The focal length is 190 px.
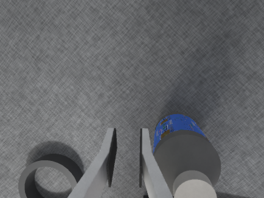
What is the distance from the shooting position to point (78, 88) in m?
0.299

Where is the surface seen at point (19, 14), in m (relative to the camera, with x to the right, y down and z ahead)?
(-0.167, -0.126, 0.296)

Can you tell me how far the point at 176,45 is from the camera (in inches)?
10.63

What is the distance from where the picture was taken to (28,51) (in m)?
0.302

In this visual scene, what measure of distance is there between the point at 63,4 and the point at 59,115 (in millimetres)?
167

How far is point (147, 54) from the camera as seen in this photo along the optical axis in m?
0.277

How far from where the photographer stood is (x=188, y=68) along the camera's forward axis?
272 mm

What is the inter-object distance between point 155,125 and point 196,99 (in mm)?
72

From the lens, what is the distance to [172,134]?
18.7cm

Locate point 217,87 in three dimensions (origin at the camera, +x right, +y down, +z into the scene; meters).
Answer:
(0.123, -0.016, 0.269)

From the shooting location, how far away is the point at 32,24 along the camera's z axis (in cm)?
29.6

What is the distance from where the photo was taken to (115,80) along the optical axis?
28.9 cm

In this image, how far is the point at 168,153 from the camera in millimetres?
170

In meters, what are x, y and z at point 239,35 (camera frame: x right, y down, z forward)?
(0.149, -0.088, 0.256)
